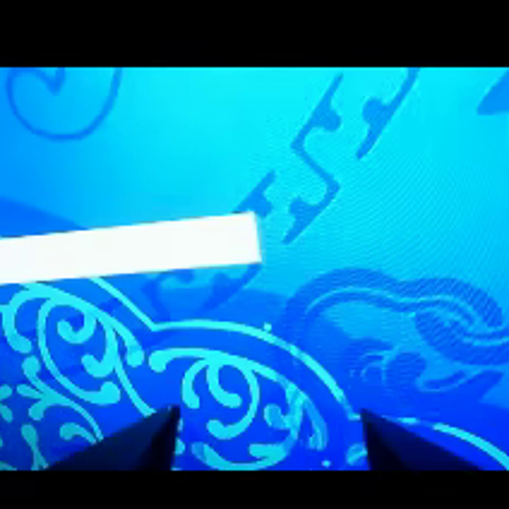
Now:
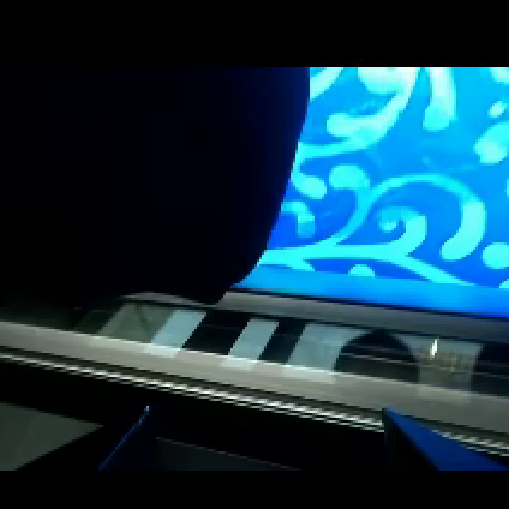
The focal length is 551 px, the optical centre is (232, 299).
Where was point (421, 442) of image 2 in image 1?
on the gripper
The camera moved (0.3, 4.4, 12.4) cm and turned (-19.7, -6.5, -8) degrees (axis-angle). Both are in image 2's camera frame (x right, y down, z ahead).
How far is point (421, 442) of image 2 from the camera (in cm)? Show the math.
Match in image 1: it moves with the camera, so can't triangulate
Depth by eye ≈ 16.1 cm
